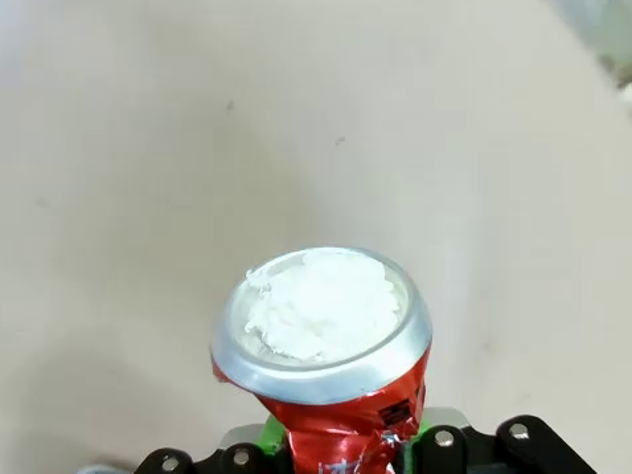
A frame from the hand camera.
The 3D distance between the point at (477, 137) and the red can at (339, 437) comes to 18.3 cm.
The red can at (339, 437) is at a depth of 10.5 cm.
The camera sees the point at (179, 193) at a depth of 21.4 cm.
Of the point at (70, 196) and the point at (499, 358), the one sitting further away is the point at (499, 358).
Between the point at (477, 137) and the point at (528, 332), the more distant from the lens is the point at (528, 332).
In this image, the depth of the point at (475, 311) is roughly 26.3 cm.
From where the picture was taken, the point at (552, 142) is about 24.6 cm away.
